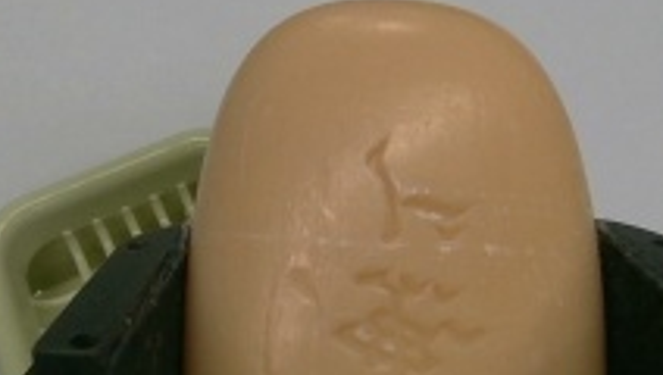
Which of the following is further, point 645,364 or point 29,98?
point 29,98

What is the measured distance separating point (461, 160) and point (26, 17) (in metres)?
0.240

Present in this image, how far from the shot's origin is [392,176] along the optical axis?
0.262 ft

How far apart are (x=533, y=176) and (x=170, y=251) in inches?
1.84

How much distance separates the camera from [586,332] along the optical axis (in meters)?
0.081

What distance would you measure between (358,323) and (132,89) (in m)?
0.197

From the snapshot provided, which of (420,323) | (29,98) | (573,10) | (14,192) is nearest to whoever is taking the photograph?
(420,323)

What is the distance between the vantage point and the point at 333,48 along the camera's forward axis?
8.9 cm

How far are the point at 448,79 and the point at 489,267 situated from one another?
24mm

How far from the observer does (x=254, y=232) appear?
3.15 inches

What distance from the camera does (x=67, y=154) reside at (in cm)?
23.3

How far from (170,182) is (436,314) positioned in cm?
13.9

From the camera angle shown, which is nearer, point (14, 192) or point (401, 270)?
point (401, 270)

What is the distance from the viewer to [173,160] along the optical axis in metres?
0.197

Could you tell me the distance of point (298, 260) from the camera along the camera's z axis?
0.077m

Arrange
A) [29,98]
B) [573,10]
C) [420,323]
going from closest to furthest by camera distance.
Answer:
[420,323]
[29,98]
[573,10]

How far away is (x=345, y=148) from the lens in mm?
81

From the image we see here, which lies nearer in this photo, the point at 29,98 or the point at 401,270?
the point at 401,270

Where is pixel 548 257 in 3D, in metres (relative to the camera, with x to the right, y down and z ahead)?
(0.026, 0.008, 0.080)

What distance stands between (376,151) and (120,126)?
7.05 inches

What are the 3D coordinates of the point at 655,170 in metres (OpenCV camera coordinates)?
(0.110, -0.006, 0.233)

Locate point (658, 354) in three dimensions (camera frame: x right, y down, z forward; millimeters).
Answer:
(38, 19, 78)

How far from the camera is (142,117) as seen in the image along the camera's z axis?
243mm
